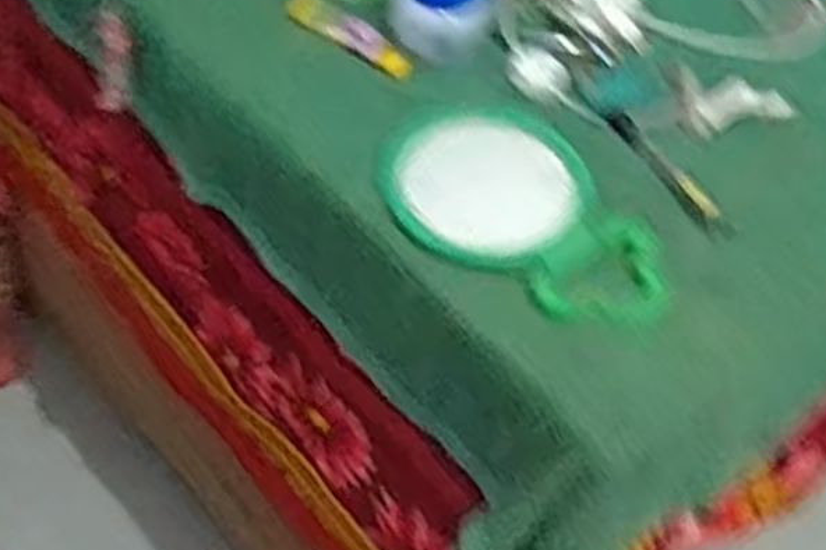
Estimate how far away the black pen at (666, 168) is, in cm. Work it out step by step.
Edge pixels: (613, 113), (726, 236)
Physical span across the line of sight ≈ 9.8 cm
Span in pixels = √((726 − 613)² + (236 − 113)²) = 167 px
Focal length ≈ 1070 px
Depth = focal length × physical span ÷ span in pixels = 1070 × 9.8 ÷ 167 = 62.8 cm
